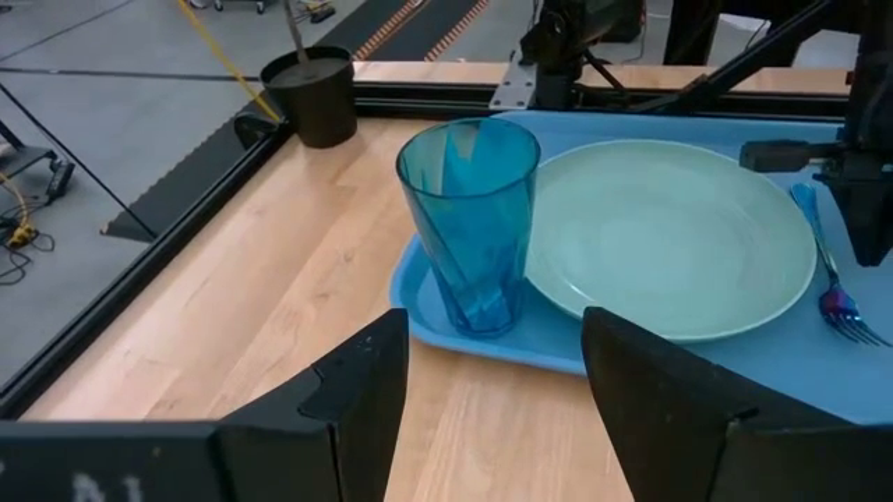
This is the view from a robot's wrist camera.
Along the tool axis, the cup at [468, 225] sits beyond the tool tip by 17.1 cm.
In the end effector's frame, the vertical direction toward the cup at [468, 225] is down.
